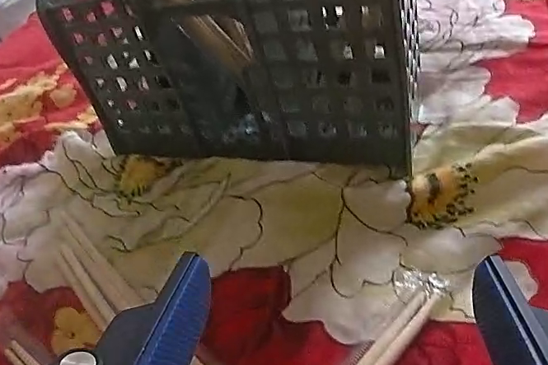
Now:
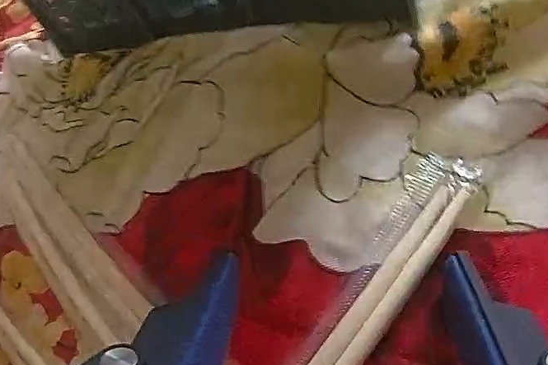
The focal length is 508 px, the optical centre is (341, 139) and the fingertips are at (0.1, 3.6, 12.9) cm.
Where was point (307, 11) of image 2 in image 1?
[329, 153]
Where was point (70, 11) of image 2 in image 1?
[131, 118]
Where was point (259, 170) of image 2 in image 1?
[289, 270]
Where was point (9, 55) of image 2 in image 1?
[63, 141]
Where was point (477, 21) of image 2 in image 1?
[455, 176]
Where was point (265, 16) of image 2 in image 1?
[297, 153]
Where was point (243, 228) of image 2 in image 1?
[275, 310]
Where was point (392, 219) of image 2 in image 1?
[385, 311]
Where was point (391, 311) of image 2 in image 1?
out of view
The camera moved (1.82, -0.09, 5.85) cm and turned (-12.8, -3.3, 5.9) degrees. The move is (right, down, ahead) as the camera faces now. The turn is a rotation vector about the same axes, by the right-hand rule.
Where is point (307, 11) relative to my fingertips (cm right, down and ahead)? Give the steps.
Match in image 1: (329, 153)
Lens distortion: small
With the camera's turn undone = (329, 153) rotated by (12.8, 3.3, -5.9) degrees = (354, 38)
Parallax in x = 354 - 307 = 47 px
Pixels from centre = 354 - 341 = 13 px
Depth = (focal length * move right - pixels from centre * move ahead) / parallax = (508 * 1.82 - 13 * 5.85) / 47 = (924.56 - 76.05) / 47 = 848.51 / 47 = 18.1 cm
Right of the camera = (x - centre x) * depth / focal length = (307 - 341) * 18.1 / 508 = -1.2 cm
Down from the camera = (y - centre y) * depth / focal length = (11 - 139) * 18.1 / 508 = -4.6 cm
From the fingertips = (right, down, depth) - fingertips = (-1.2, -4.6, 18.1) - (0.1, 3.6, 12.9) = (-1.3, -8.2, 5.2) cm
Would closing now pinch that exact spot? no
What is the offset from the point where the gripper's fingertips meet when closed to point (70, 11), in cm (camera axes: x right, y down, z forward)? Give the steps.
Match in image 1: (131, 118)
Lens distortion: too large to triangulate
Depth ~ 19.3 cm
Right of the camera ~ -11.8 cm
Down from the camera ~ -5.5 cm
From the fingertips = (right, down, depth) - fingertips = (-11.8, -5.5, 19.3) - (0.1, 3.6, 12.9) = (-11.9, -9.1, 6.4) cm
Would closing now pinch that exact spot? no
